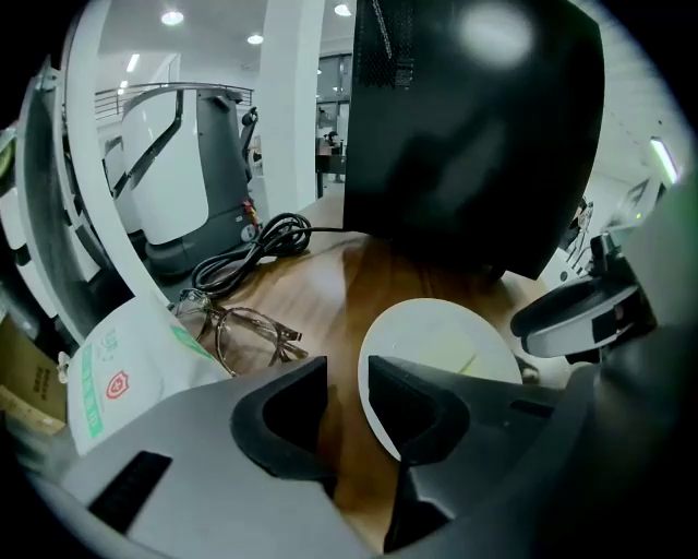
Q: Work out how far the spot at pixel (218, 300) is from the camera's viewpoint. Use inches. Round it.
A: 10 inches
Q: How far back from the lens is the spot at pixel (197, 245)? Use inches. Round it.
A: 42 inches
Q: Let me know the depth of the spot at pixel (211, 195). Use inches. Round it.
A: 39 inches
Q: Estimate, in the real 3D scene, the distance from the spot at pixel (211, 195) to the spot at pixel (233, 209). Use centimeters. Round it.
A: 26 centimeters
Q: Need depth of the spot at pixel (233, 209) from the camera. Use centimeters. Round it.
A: 124 centimeters
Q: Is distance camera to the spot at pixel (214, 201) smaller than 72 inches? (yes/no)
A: yes
